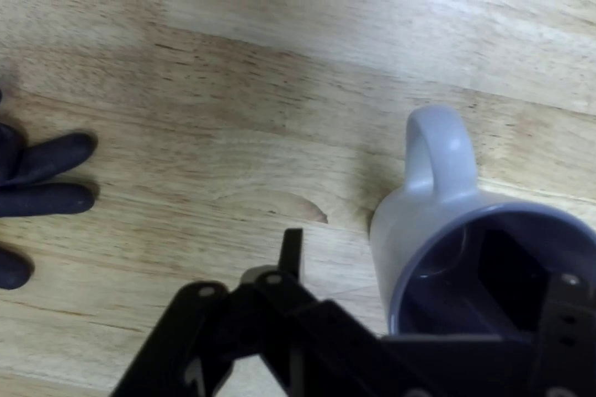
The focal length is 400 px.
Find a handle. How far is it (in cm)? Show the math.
Pixel: (440, 160)
Edge pixels: (440, 105), (440, 200)
Size in the image = 200 - 105 = 95 px
True size ≈ 3.9 cm
Depth = focal length · true size / size in the image = 400 · 3.9 / 95 = 16.4 cm
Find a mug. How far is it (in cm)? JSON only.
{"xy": [435, 216], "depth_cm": 15.5}
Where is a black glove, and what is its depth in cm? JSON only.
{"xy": [6, 167], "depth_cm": 24.2}
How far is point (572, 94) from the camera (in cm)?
25.4
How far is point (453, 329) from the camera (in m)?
0.21
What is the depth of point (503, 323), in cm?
20.1
